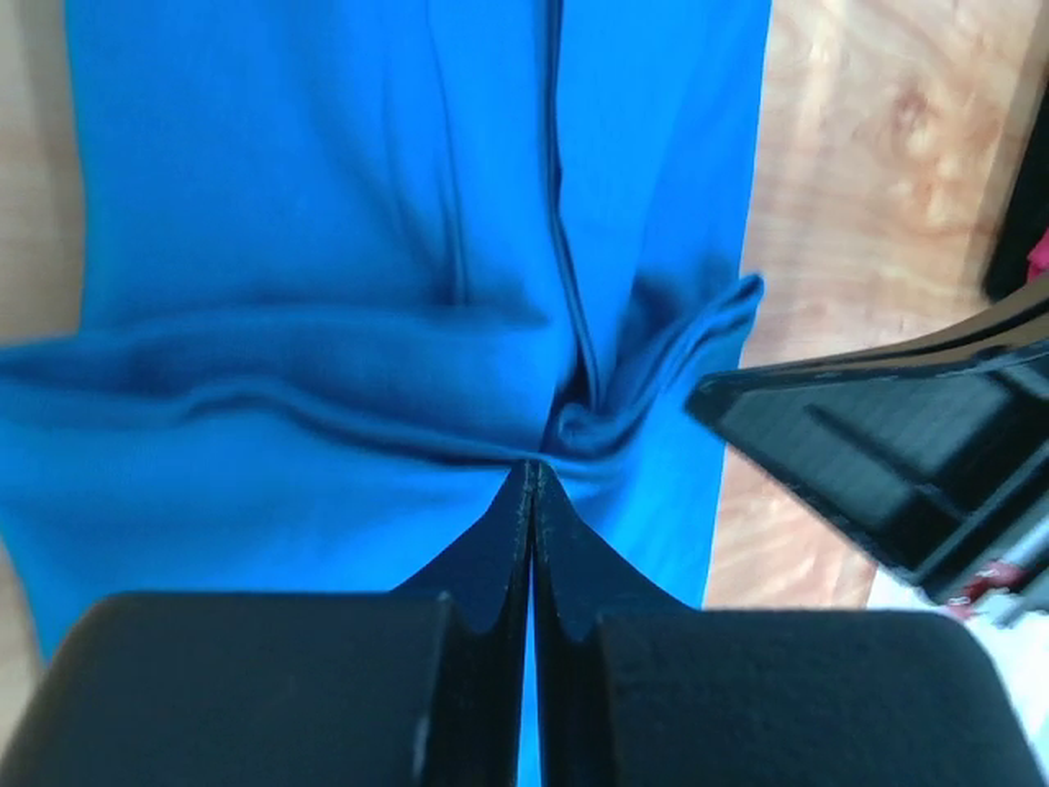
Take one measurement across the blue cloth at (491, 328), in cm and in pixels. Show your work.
Actual size ≈ 17.9 cm
Endpoints: (82, 328), (748, 328)
Size in pixels = 748 − 82 = 666 px
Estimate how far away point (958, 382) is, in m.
0.169
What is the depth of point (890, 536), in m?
0.184
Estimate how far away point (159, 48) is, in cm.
11.2
